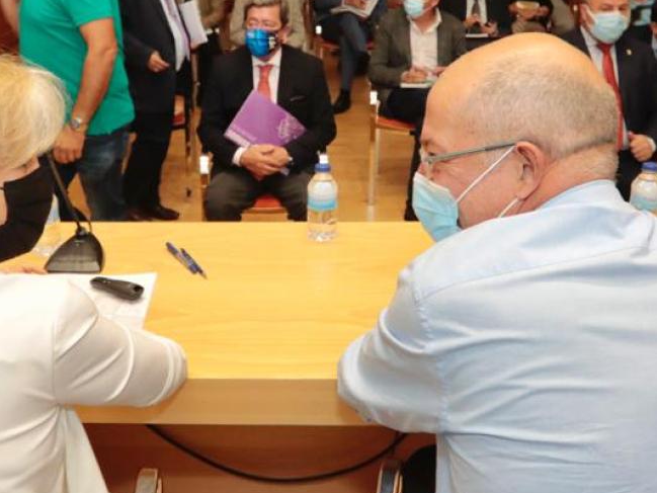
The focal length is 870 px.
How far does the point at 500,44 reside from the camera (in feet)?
4.28

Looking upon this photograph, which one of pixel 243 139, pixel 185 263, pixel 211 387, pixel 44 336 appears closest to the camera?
pixel 44 336

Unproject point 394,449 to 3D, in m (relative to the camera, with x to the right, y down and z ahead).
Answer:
(0.16, 0.51, 2.21)

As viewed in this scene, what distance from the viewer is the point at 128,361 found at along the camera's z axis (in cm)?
130

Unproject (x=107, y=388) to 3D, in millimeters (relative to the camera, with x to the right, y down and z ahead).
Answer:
(-325, 209, 1266)

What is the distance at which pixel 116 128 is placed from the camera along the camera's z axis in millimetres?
3263

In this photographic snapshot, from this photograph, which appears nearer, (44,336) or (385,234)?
(44,336)

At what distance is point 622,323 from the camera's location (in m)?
1.02

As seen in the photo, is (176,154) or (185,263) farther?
(176,154)

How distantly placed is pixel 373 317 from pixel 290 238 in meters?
0.45

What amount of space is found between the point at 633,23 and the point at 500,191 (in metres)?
4.92

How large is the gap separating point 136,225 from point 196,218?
7.71 ft

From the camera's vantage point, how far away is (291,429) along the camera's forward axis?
2.21 meters

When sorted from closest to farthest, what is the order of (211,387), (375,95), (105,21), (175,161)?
(211,387) < (105,21) < (375,95) < (175,161)

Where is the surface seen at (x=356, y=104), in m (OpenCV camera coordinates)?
(0.23, -1.17, 7.10)

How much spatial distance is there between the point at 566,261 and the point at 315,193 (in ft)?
3.63

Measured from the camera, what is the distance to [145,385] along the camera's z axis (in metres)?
1.37

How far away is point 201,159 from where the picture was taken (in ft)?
11.3

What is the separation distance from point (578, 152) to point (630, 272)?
0.85 feet

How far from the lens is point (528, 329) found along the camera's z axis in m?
1.03

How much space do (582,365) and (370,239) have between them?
3.76 ft

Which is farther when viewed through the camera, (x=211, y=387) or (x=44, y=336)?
(x=211, y=387)

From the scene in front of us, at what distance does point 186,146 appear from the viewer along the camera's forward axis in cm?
500
